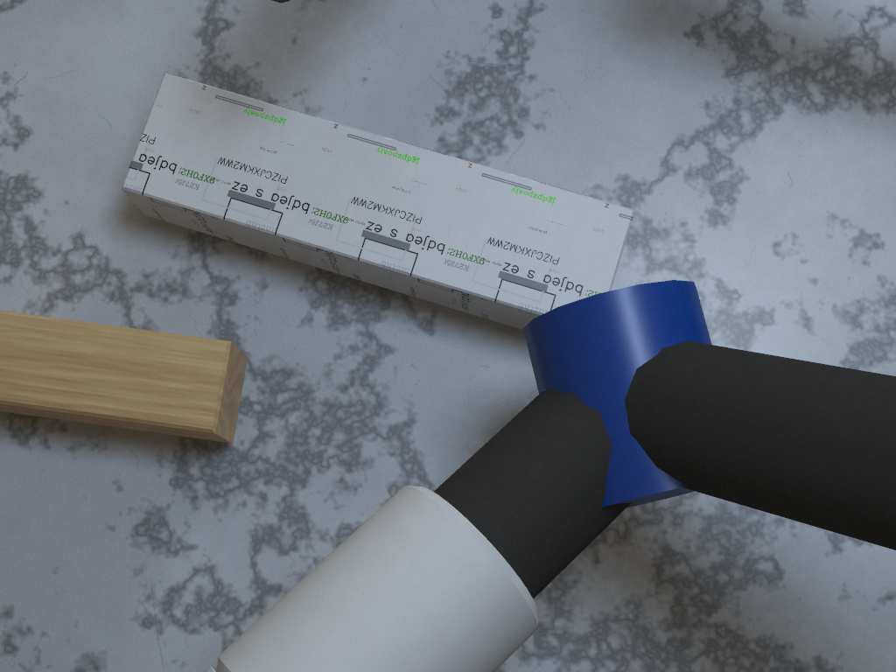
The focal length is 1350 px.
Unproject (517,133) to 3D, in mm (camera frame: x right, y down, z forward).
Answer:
(28, -81, 537)

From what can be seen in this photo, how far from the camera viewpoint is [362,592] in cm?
37.6

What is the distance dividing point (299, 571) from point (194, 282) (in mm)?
121

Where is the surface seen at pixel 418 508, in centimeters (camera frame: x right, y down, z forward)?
(-0.8, 5.0, 38.9)

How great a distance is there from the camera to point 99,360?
0.490 metres

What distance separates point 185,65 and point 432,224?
134mm

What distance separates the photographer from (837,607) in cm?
49.8

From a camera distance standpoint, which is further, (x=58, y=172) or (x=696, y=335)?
(x=58, y=172)

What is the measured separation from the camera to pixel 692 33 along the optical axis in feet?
1.779

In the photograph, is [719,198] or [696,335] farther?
[719,198]

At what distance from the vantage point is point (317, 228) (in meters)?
0.493

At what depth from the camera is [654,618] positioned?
0.500 meters

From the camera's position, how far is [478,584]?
14.86 inches

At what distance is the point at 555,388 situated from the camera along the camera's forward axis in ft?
1.360

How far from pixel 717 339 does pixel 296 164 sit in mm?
174

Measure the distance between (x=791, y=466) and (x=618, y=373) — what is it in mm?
69

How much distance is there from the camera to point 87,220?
537 millimetres

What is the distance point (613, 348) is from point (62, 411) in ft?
0.685

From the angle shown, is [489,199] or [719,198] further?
[719,198]

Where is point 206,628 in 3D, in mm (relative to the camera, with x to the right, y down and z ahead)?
(-90, 110, 505)

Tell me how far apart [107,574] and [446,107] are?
225 millimetres

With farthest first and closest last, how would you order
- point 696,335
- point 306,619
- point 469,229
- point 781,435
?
1. point 469,229
2. point 696,335
3. point 306,619
4. point 781,435

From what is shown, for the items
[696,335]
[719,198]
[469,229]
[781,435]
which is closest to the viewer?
[781,435]
